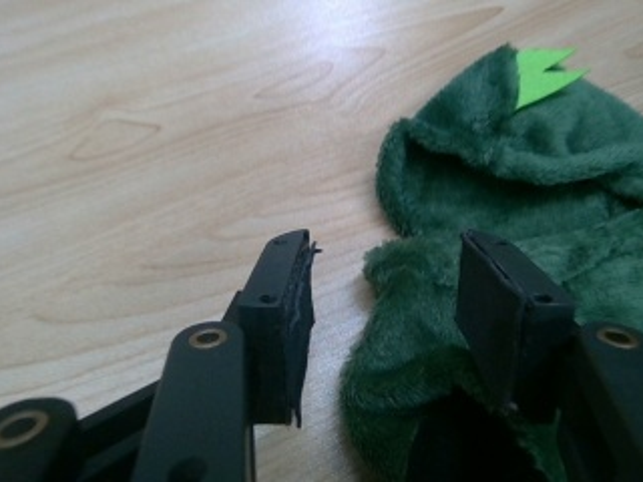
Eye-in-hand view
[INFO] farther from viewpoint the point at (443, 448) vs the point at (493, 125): The point at (493, 125).
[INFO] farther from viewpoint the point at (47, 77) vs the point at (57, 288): The point at (47, 77).
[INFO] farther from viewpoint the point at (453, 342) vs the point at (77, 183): The point at (77, 183).
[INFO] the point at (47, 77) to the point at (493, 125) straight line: 6.5 in.
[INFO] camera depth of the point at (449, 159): 6.0 in.
